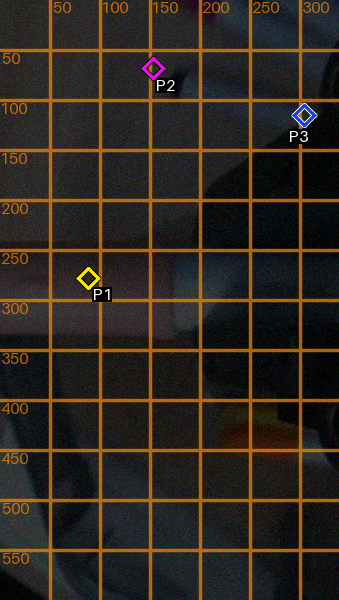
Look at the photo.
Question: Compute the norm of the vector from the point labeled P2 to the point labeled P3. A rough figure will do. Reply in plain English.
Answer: 82 millimeters or so.

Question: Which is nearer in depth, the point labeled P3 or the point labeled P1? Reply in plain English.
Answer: The point labeled P1, by the look of it.

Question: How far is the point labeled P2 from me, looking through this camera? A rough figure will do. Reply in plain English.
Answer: Close to 302 millimeters.

